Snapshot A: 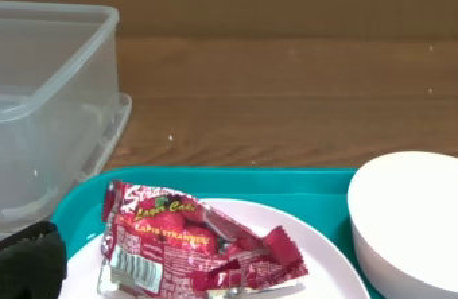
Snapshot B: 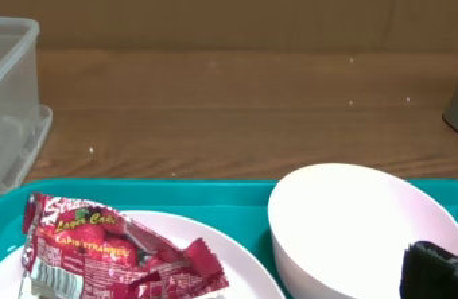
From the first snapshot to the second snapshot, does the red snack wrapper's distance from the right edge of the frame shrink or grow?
grow
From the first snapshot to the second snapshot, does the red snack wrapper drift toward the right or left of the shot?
left
